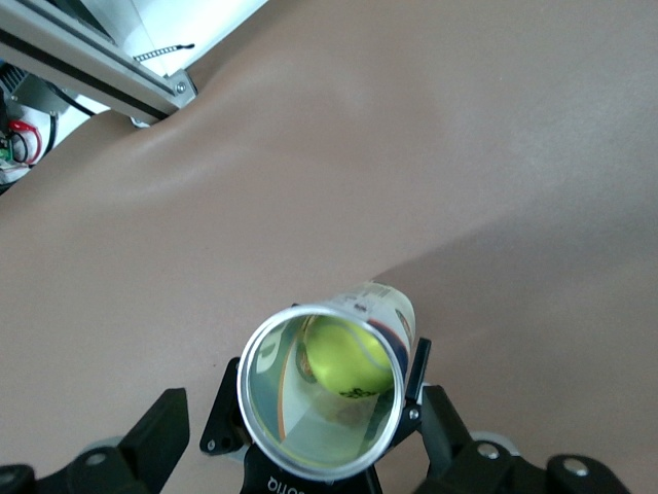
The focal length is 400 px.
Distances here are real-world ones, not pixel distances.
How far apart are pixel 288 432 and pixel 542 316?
26.1 centimetres

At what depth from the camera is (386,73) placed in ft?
1.224

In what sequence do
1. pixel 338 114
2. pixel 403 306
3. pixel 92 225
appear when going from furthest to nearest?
pixel 92 225, pixel 338 114, pixel 403 306

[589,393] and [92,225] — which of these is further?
[92,225]

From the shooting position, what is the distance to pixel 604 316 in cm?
33.2

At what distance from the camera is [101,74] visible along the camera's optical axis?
328mm

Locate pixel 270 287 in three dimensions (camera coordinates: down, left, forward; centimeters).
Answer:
(3.9, 6.1, 39.9)

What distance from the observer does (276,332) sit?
0.601 feet

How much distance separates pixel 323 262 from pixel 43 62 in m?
0.272

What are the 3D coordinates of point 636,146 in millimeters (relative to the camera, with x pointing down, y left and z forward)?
(-85, -253, 327)

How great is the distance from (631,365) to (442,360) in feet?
0.499

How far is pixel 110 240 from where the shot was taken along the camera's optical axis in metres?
0.442

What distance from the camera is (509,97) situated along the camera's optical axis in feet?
1.144

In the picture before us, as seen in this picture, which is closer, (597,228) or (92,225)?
(597,228)

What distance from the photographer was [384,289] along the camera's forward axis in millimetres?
315

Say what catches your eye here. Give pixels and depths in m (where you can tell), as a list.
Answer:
- clear tube can [321,386]
- yellow-green tennis ball [350,358]: 0.191 m

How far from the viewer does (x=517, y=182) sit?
34.7 centimetres

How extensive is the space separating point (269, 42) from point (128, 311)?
323 millimetres
